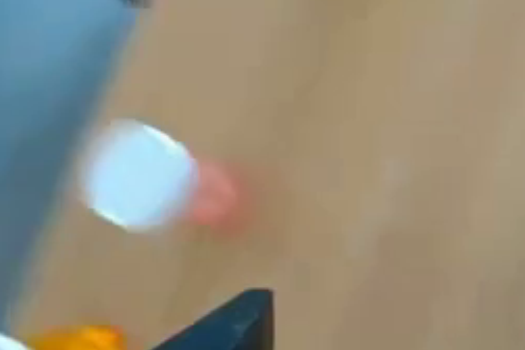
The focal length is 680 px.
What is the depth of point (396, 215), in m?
0.226
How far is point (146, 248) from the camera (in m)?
0.236
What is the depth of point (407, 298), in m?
0.224
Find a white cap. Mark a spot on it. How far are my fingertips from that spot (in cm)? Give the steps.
Where the fingertips would meet: pixel (411, 324), depth ≈ 11.0 cm
White cap: pixel (138, 182), depth ≈ 17.2 cm
Ahead = object depth - fingertip depth = 17.2 - 11.0 = 6.2 cm
Right of the fingertips ≈ -6.4 cm
Down from the fingertips ≈ -2.5 cm
Distance = √(ahead² + right² + down²) = √(6.2² + (-6.4)² + (-2.5)²) = 9.3 cm
